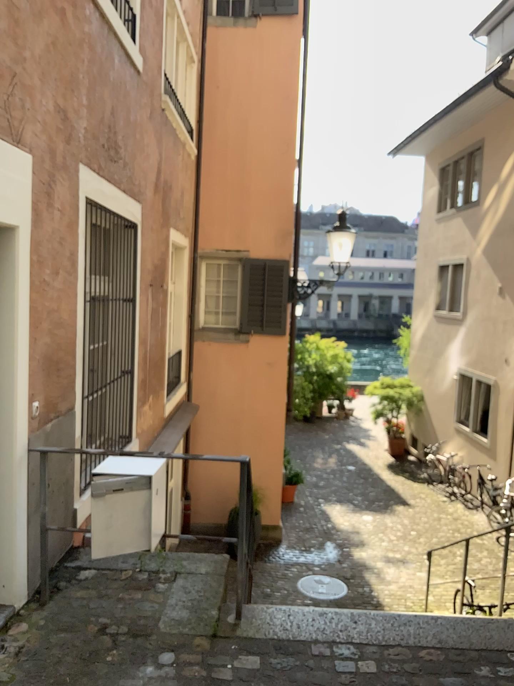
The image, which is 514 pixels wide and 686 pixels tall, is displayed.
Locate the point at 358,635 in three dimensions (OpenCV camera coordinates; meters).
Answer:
(0.53, 1.55, 3.04)

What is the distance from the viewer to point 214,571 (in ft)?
11.9

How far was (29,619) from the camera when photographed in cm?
307

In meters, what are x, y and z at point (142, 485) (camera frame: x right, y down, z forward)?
(-0.57, 0.71, 2.84)

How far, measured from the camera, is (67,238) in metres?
3.58

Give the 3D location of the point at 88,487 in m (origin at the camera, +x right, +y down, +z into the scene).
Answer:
(-0.81, 0.70, 2.77)

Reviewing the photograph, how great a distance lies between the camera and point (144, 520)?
9.37 ft

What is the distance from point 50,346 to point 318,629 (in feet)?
7.22

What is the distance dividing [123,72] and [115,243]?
1.40m

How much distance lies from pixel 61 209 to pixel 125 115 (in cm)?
165

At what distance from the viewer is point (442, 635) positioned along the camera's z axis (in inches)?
121

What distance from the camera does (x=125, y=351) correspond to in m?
4.90

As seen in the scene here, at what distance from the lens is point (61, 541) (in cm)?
369

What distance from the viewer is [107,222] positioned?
4484mm

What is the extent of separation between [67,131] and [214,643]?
9.90 feet

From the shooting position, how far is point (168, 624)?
3.04m

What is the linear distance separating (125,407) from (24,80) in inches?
108
